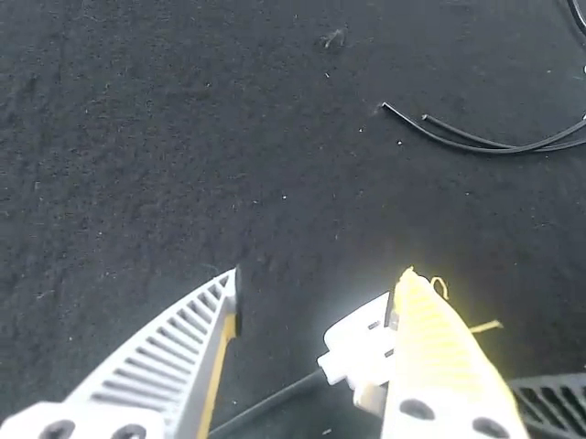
Pixel 364,88 sits 9.8 inches from the camera.
Pixel 326,192 has a depth from the camera of 8.5 inches.
Looking through the camera, pixel 77,316 is about 7.1 inches away.
Pixel 183,290 lies at roughly 7.4 inches from the camera.
Taking depth into account, pixel 536,236 and pixel 117,247 are 8.1 inches apart.
From the viewpoint of this photo, pixel 536,236 is 8.3 inches away.
